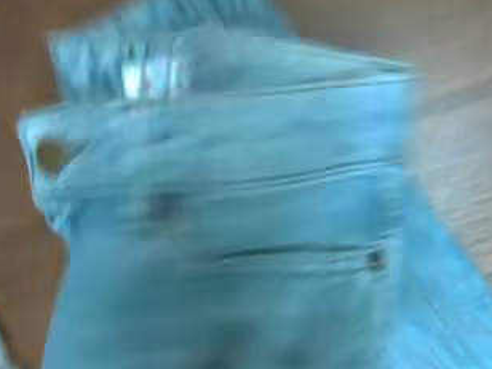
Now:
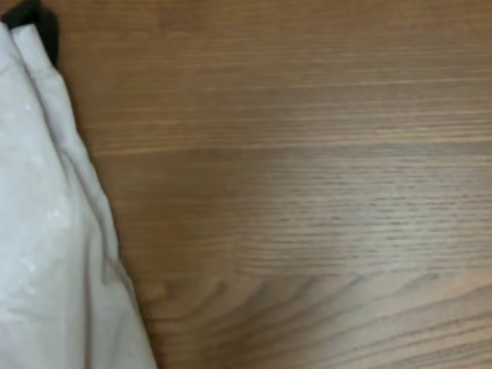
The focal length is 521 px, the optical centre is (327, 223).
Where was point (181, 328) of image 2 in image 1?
out of view
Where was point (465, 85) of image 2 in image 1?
[380, 31]
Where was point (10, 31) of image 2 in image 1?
out of view
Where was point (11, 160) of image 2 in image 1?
out of view
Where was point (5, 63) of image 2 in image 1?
out of view
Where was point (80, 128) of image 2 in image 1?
out of view
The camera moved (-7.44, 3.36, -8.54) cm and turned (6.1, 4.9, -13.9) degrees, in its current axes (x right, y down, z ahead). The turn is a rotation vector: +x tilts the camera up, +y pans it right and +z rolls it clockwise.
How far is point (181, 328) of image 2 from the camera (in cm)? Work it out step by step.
Same point in image 1: out of view, so can't triangulate
Depth by eye ≈ 35.0 cm
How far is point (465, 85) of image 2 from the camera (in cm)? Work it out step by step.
Same point in image 1: (380, 31)
Lens distortion: small
Without the rotation = (380, 31) rotated by (-6.1, -4.9, 13.9) degrees = (371, 105)
Disparity in x = 371 - 465 = -94 px
Pixels from centre = 371 - 327 = 44 px
Depth = (focal length × move right - pixels from centre × move ahead) / disparity = (521 × (-7.44) - 44 × (-8.54)) / (-94) = (-3876.24 - (-375.76)) / (-94) = -3500.48 / (-94) = 37.2 cm
